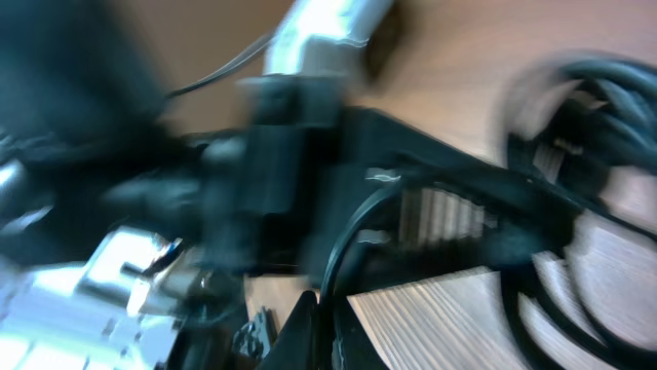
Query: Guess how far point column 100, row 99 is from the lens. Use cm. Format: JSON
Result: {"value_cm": 12.3}
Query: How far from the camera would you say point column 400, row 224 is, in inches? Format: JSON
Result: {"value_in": 4.3}
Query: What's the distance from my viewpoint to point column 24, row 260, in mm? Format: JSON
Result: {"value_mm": 168}
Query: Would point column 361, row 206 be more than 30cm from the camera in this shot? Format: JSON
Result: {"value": false}
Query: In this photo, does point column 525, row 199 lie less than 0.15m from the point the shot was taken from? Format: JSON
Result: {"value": true}
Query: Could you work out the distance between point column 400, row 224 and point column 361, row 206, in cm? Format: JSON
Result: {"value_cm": 1.4}
